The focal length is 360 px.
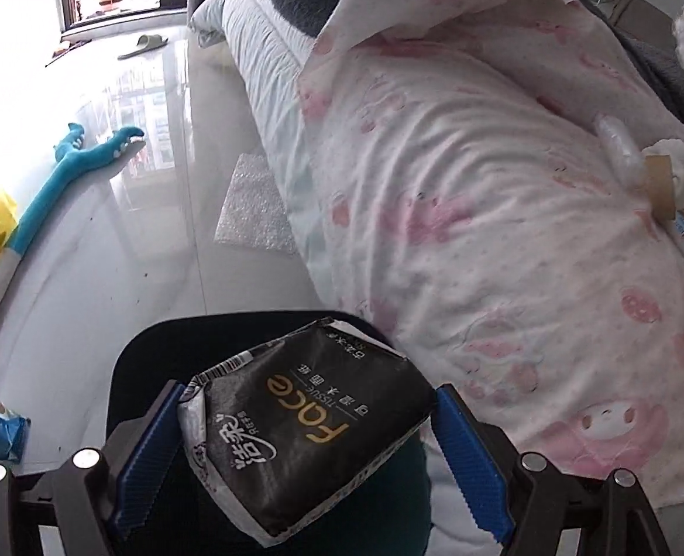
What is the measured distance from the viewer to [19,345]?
0.44 meters

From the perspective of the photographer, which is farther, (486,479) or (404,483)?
(404,483)

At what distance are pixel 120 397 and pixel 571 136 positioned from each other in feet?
1.34

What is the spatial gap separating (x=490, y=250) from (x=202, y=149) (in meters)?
0.81

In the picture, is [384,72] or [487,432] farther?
[384,72]

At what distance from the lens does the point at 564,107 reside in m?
0.29

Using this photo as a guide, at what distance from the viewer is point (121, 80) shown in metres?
0.99

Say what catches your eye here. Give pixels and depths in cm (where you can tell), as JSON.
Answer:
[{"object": "pink-print cover", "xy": [488, 196], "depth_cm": 19.8}, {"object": "bubble-wrap sheet", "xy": [254, 208], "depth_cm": 72.2}, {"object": "teal plush toy", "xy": [47, 198], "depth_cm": 58.6}, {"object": "dark bin", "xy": [254, 547]}]

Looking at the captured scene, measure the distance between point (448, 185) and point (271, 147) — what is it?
1.103ft

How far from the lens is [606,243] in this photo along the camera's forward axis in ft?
0.52

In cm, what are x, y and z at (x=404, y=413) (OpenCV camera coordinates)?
(1.9, 4.0, 10.1)

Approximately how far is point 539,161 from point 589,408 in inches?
5.96

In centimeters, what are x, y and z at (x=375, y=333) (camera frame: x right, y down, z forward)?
(2.7, 4.3, 28.1)

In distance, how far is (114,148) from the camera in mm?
714

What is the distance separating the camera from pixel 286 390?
103mm

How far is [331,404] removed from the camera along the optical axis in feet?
0.33

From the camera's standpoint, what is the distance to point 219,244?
65.2 cm
